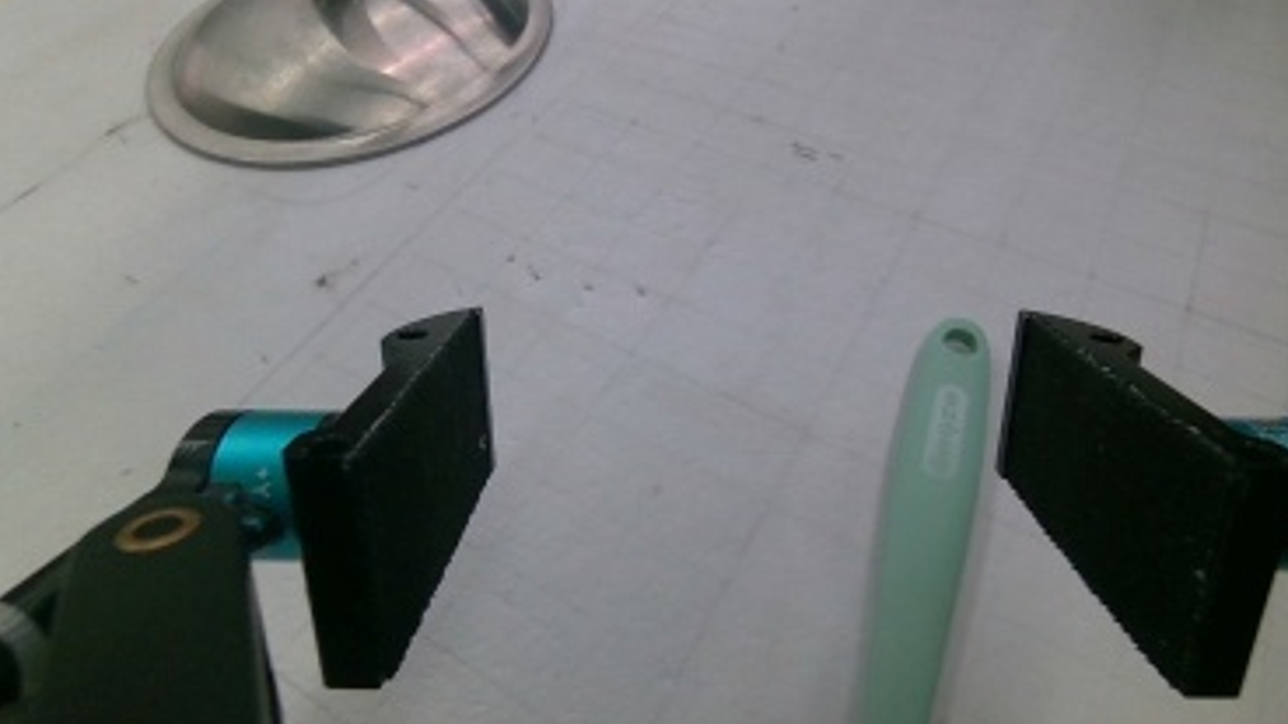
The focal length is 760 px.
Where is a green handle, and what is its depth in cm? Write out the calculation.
Pixel: (936, 449)
Endpoints: (879, 525), (969, 539)
Size in the image = √((969 - 879)² + (539 - 525)²) = 91 px
True size ≈ 1.9 cm
Depth = focal length × true size / size in the image = 760 × 1.9 / 91 = 15.9 cm
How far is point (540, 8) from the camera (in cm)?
29.4
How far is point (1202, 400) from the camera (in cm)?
17.7
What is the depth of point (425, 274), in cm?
21.2
